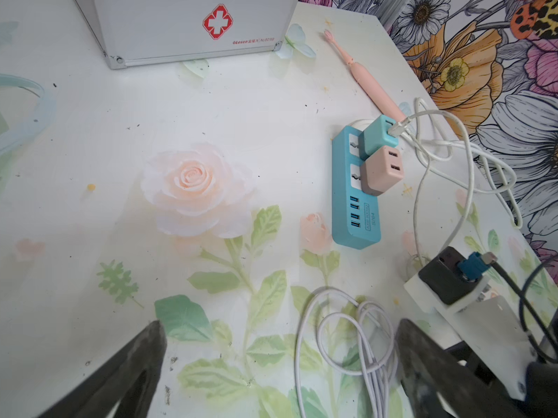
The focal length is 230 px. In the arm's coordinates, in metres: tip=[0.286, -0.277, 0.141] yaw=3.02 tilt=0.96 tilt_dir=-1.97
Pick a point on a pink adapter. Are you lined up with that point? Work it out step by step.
Pink adapter: at (380, 170)
Going straight down, the gripper lands at: (227, 326)
Offset right in the picture ≈ 0.154 m
Offset up in the picture ≈ 0.157 m
Picture right, in the arm's axes = (cos(yaw), sin(yaw)) = (cos(3.02), sin(3.02)) = (-0.993, 0.121)
Picture up, in the arm's axes = (-sin(yaw), cos(yaw)) = (-0.121, -0.993)
Move = offset right × picture right + offset up × picture up = 0.154 × (-0.993, 0.121) + 0.157 × (-0.121, -0.993) = (-0.172, -0.137) m
Goal = tip + move = (0.286, -0.277) + (-0.172, -0.137) = (0.114, -0.414) m
Distance to move = √((-0.172)² + (-0.137)²) = 0.220 m
Lined up (within 0.02 m)? 0.220 ≥ 0.02, so no
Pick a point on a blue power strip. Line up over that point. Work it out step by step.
Blue power strip: at (354, 202)
Going straight down, the gripper lands at: (227, 326)
Offset right in the picture ≈ 0.140 m
Offset up in the picture ≈ 0.130 m
Picture right, in the arm's axes = (cos(yaw), sin(yaw)) = (cos(3.02), sin(3.02)) = (-0.993, 0.121)
Picture up, in the arm's axes = (-sin(yaw), cos(yaw)) = (-0.121, -0.993)
Move = offset right × picture right + offset up × picture up = 0.140 × (-0.993, 0.121) + 0.130 × (-0.121, -0.993) = (-0.155, -0.112) m
Goal = tip + move = (0.286, -0.277) + (-0.155, -0.112) = (0.131, -0.389) m
Distance to move = √((-0.155)² + (-0.112)²) = 0.191 m
Already lined up (within 0.02 m)? 0.191 ≥ 0.02, so no
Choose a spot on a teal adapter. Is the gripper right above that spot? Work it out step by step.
Teal adapter: at (378, 136)
Going straight down, the gripper lands at: (227, 326)
Offset right in the picture ≈ 0.159 m
Offset up in the picture ≈ 0.204 m
Picture right, in the arm's axes = (cos(yaw), sin(yaw)) = (cos(3.02), sin(3.02)) = (-0.993, 0.121)
Picture up, in the arm's axes = (-sin(yaw), cos(yaw)) = (-0.121, -0.993)
Move = offset right × picture right + offset up × picture up = 0.159 × (-0.993, 0.121) + 0.204 × (-0.121, -0.993) = (-0.183, -0.183) m
Goal = tip + move = (0.286, -0.277) + (-0.183, -0.183) = (0.103, -0.460) m
Distance to move = √((-0.183)² + (-0.183)²) = 0.259 m
Lined up (within 0.02 m)? 0.259 ≥ 0.02, so no
